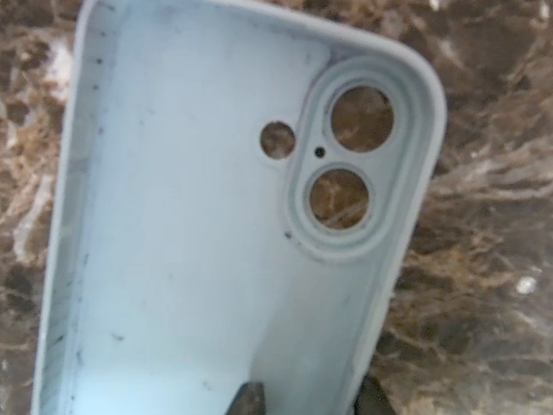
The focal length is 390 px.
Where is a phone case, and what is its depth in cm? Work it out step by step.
Pixel: (205, 288)
Endpoints: (50, 244), (391, 289)
Span in the image = sqrt((391 - 50)**2 + (289 - 244)**2) = 344 px
True span ~ 8.0 cm
Depth = focal length * true span / span in the image = 390 * 8.0 / 344 = 9.1 cm
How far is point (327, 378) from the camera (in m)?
0.10
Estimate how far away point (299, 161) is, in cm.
8.6
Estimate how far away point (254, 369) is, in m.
0.10
